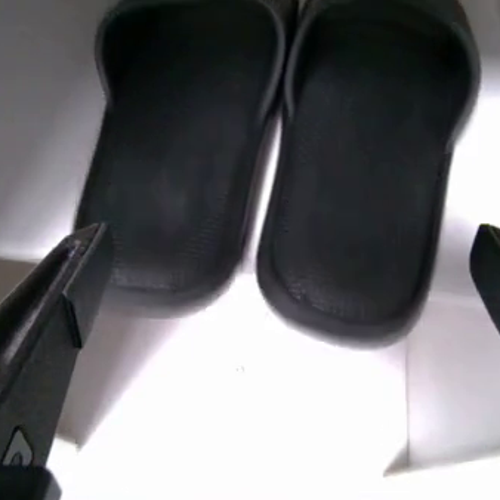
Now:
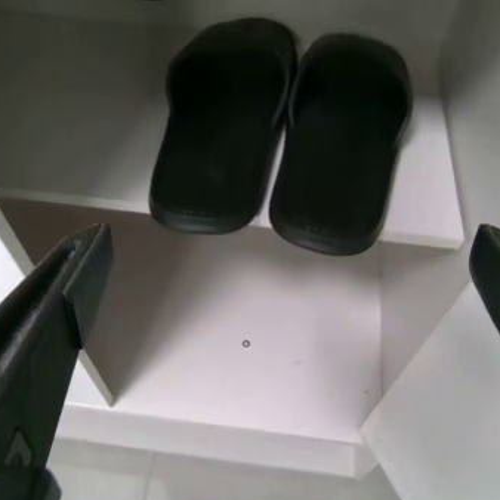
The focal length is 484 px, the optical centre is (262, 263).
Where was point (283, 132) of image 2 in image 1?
[277, 125]
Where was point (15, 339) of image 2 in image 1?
on the gripper
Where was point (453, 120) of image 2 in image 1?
out of view
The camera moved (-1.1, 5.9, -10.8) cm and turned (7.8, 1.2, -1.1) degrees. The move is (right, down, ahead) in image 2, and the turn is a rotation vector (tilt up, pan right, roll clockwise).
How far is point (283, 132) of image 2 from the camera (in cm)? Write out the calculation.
In image 1: (277, 125)
Lens distortion: small
Corrected for the turn = (277, 125) rotated by (-7.8, -1.2, 1.1) degrees = (269, 194)
Disparity in y = 194 − 132 = 62 px
Pixels from centre = 194 − 263 = -69 px
Depth = (focal length × move down − pixels from centre × move ahead) / disparity = (484 × 5.9 − (-69) × (-10.8)) / 62 = (2855.6 − 745.2) / 62 = 2110.4 / 62 = 34.0 cm
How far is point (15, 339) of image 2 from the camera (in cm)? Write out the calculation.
In image 1: it moves with the camera, so can't triangulate
Depth by eye ≈ 8.4 cm
